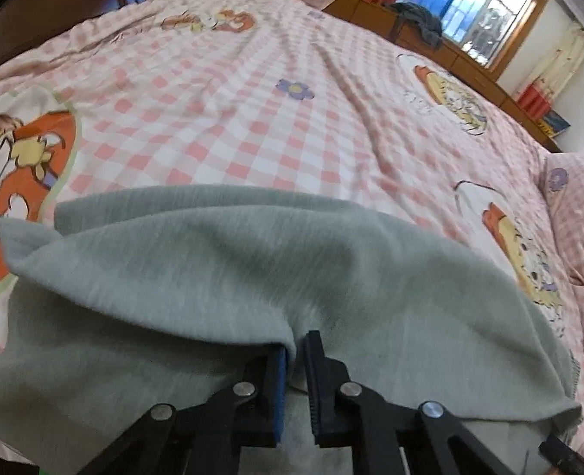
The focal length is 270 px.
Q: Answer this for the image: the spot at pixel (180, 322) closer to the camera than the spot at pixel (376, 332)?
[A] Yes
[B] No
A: [A] Yes
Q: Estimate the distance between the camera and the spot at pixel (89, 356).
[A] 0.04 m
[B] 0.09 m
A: [B] 0.09 m
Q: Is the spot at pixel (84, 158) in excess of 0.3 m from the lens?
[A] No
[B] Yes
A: [A] No
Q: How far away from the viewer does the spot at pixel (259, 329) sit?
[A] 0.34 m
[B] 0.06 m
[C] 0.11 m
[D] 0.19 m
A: [C] 0.11 m
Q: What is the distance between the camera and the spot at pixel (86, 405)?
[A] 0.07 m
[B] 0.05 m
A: [A] 0.07 m
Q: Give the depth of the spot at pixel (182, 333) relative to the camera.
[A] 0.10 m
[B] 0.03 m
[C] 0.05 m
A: [A] 0.10 m
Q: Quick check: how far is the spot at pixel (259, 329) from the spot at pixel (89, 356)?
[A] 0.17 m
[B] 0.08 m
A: [B] 0.08 m
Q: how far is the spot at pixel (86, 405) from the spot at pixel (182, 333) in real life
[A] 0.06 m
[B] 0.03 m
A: [A] 0.06 m
